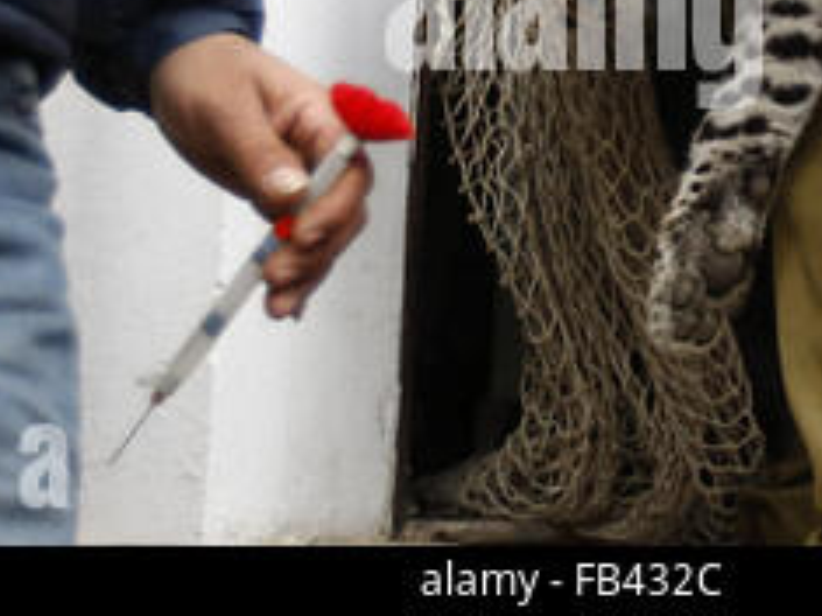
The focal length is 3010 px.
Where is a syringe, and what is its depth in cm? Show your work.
Pixel: (250, 274)
Endpoints: (110, 460), (383, 99)
Apparent size = √((383 − 110)² + (460 − 99)²) = 453 px
True size ≈ 24.5 cm
Distance = focal length × true size / apparent size = 3010 × 24.5 / 453 = 162.8 cm
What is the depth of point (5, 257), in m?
1.526
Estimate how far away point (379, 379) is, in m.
3.010
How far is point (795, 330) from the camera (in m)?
2.615
